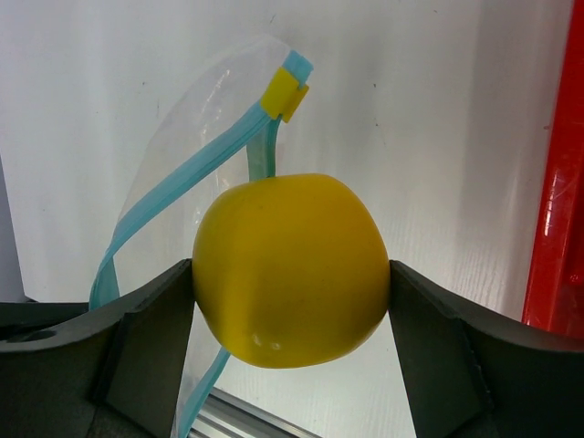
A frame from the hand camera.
Want the red tray located at (x=554, y=298) closer to the image centre? Push it from which side, right or left?
[a] right [b] left
a
Pushing the red tray located at (x=554, y=298) leftward: does that bring it nearer the image centre?
[a] no [b] yes
b
